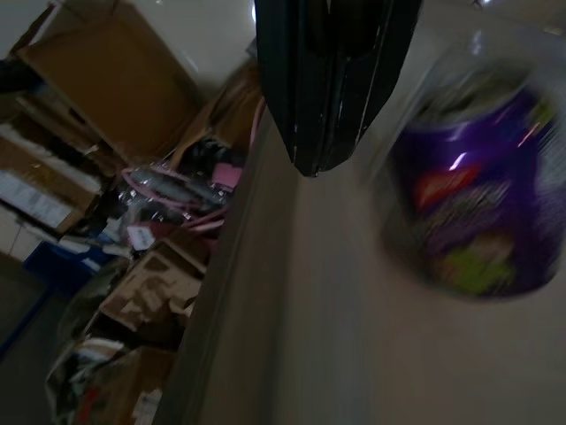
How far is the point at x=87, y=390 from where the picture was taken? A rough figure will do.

The distance from the camera to the point at x=87, y=390 is 82 centimeters.

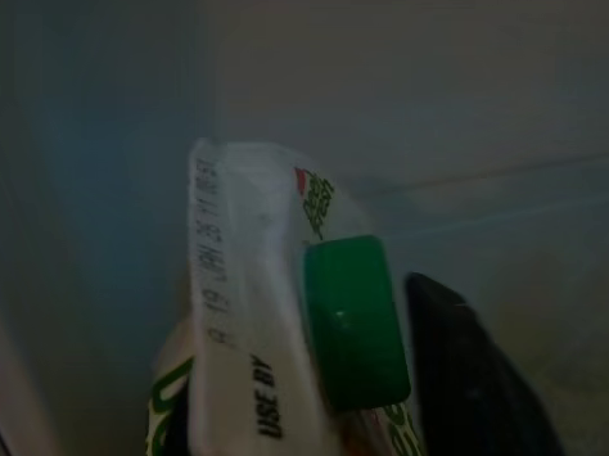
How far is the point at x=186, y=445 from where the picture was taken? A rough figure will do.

The distance from the camera to the point at x=186, y=445 is 6 centimeters.

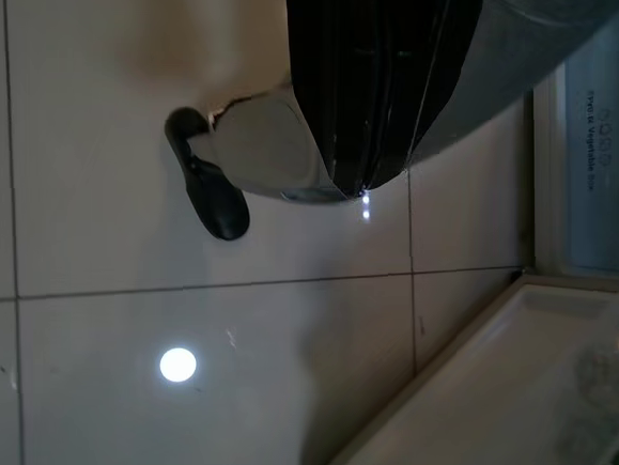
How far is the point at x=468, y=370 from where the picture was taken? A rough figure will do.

The distance from the camera to the point at x=468, y=370 is 63 centimeters.

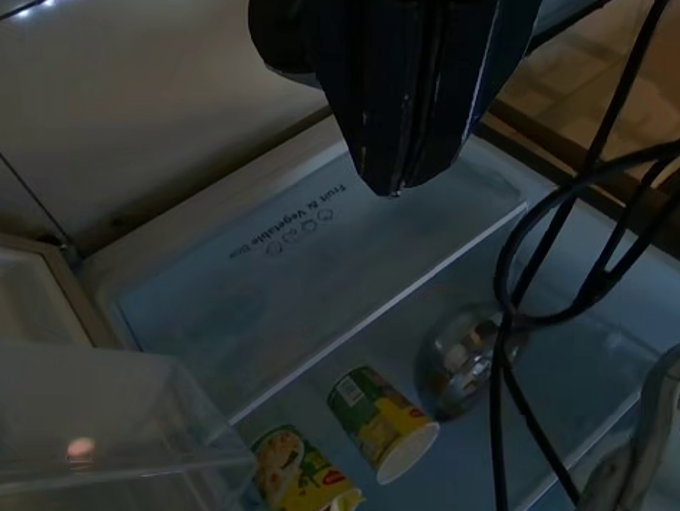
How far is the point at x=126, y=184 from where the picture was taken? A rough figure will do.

The distance from the camera to the point at x=126, y=184 is 64 centimeters.

